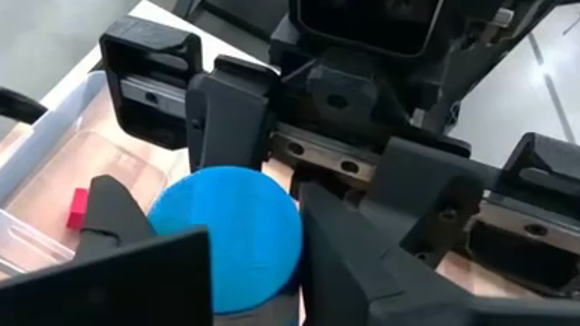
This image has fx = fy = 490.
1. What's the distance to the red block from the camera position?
Maybe 45.0 cm.
